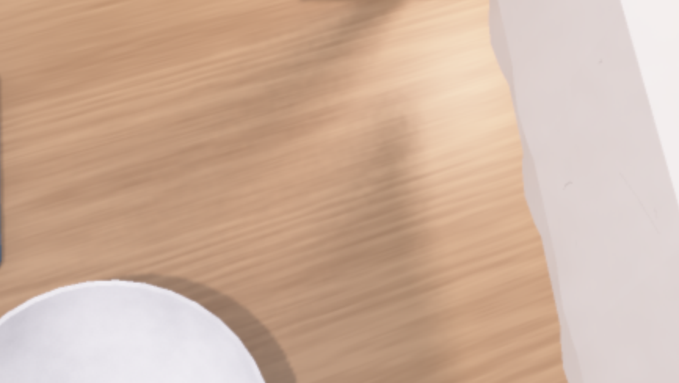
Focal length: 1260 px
pixel [380, 35] ↔ pixel [579, 277] distance (millimetres): 369
estimated depth of pixel [527, 264] (millimetres): 870
pixel [305, 212] camera distance (millimetres): 861
distance between pixel [229, 44] and pixel [312, 131] (millimetres): 90
nearest pick (pixel [579, 277], pixel [486, 98]): pixel [579, 277]
pixel [229, 44] z distance from camera (millimetres): 907
pixel [312, 131] depth estimate (millimetres): 888
